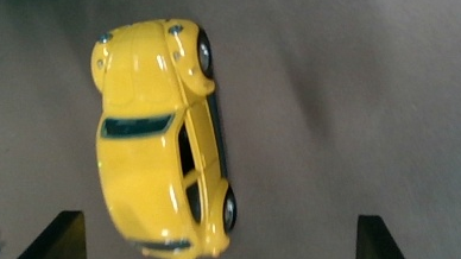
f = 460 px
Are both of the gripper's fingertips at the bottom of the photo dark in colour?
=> Yes, both are dark
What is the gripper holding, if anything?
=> Nothing
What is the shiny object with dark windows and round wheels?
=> A toy car
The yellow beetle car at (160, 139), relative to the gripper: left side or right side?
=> left
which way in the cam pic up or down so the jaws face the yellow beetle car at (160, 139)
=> up
